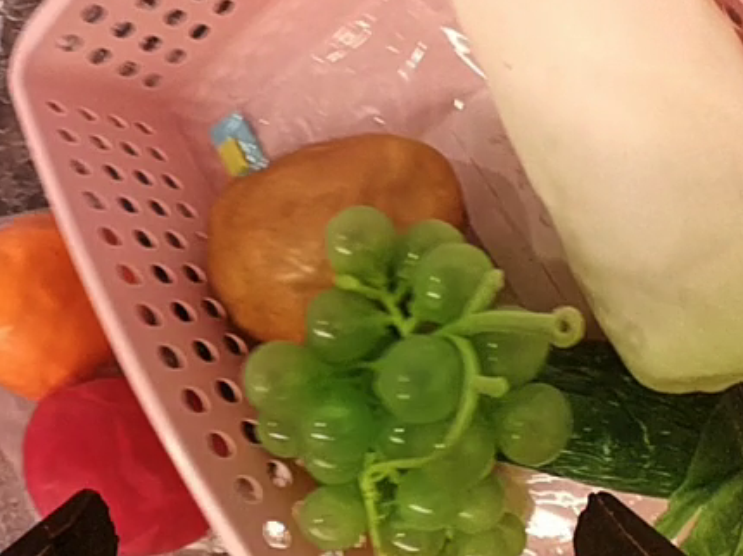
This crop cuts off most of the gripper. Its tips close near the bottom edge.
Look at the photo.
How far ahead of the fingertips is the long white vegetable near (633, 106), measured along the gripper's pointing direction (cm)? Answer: approximately 5.2 centimeters
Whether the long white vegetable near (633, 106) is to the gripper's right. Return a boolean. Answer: true
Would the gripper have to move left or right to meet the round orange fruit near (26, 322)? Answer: left
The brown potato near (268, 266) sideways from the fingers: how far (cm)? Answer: left: 2.2 centimeters
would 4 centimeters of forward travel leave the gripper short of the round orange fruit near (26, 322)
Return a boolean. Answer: true
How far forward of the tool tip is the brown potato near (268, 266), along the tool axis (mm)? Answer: approximately 84 millimeters
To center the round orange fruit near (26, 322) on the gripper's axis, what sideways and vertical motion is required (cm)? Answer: left: 11.2 centimeters, down: 2.2 centimeters
